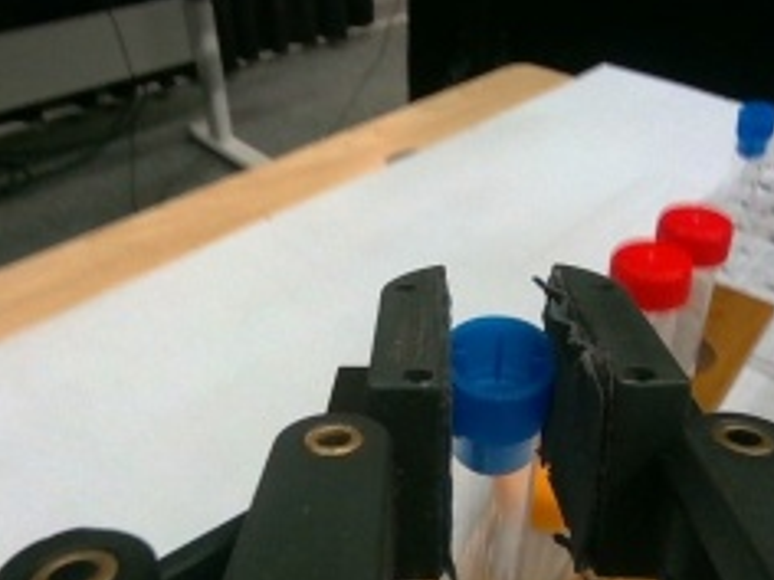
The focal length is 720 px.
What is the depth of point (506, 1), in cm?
147.3
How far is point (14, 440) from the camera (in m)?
0.305
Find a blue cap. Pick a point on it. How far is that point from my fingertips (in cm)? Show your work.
Where the fingertips would meet: pixel (490, 352), depth ~ 11.4 cm
Blue cap: pixel (503, 355), depth ~ 9.0 cm
Forward = object depth - fingertip depth = 9.0 - 11.4 = -2.4 cm
Right of the fingertips ~ 0.0 cm
Down from the fingertips ~ -0.1 cm
Distance = sqrt(forward**2 + right**2 + down**2) = sqrt((-2.4)**2 + 0.0**2 + (-0.1)**2) = 2.4 cm
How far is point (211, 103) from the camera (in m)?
1.830
